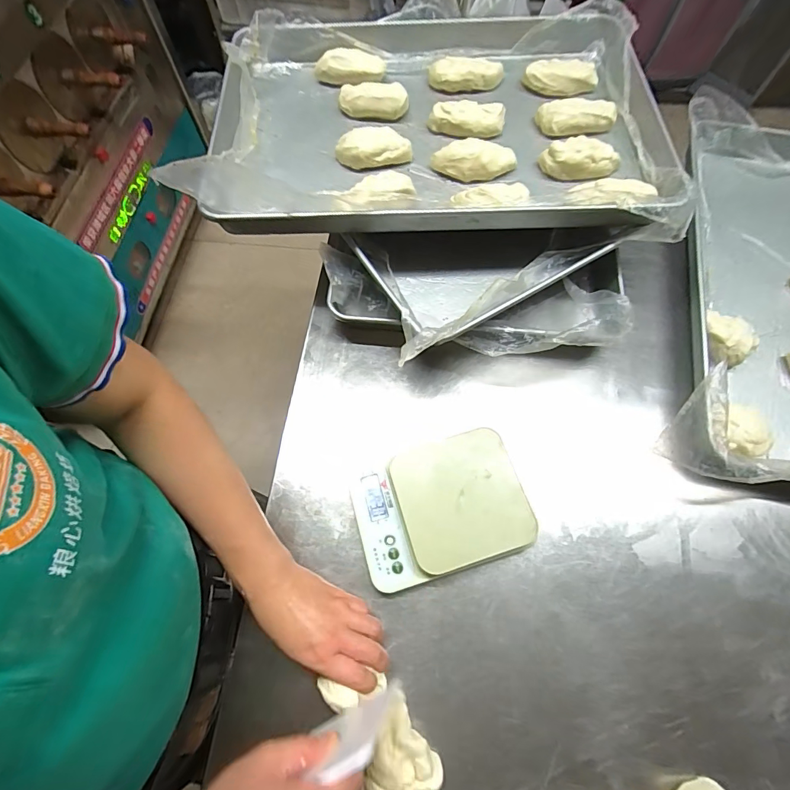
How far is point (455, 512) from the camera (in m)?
0.454
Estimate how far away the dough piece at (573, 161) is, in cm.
56.1
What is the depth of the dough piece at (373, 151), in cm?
56.6
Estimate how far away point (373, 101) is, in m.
0.601
